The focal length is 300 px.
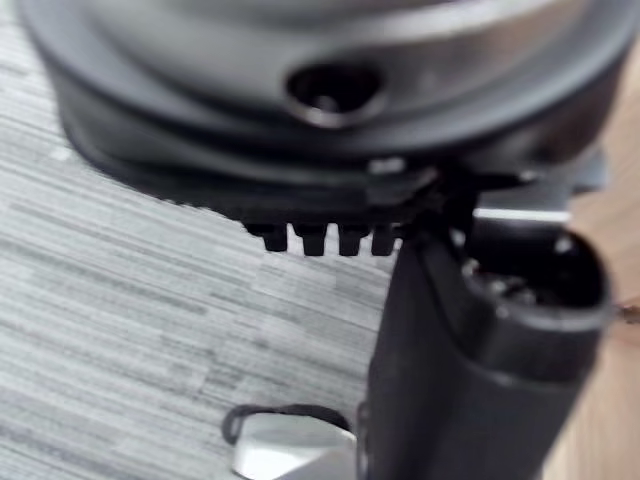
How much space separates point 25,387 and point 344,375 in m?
0.47

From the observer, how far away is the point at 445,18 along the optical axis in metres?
0.04

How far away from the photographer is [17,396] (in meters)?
0.42

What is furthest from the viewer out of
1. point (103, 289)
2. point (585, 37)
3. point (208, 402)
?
point (103, 289)

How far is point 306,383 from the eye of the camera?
49.9 cm

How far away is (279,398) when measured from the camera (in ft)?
1.59

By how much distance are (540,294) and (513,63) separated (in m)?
0.04

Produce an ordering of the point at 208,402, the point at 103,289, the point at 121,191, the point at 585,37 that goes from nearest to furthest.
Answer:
1. the point at 585,37
2. the point at 208,402
3. the point at 103,289
4. the point at 121,191

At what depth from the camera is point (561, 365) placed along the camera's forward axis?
39 millimetres

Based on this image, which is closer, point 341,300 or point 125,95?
point 125,95

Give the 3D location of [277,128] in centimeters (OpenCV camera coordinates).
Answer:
(-0.9, -2.0, 4.7)

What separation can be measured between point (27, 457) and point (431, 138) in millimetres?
627

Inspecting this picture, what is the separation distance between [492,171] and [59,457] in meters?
0.61

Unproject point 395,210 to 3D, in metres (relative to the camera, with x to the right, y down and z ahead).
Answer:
(0.014, -0.011, 0.066)

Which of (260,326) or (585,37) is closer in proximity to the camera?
(585,37)

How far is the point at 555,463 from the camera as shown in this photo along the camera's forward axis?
481 mm

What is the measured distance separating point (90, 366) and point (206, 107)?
571 millimetres

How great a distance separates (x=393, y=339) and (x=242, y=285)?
0.52 metres

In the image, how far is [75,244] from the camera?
52.7cm

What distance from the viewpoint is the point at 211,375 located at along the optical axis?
1.572 feet

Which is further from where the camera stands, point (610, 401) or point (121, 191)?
point (121, 191)

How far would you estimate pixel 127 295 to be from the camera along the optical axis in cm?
50.8

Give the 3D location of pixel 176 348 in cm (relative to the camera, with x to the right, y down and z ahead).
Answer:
(-25.7, 14.5, 48.7)
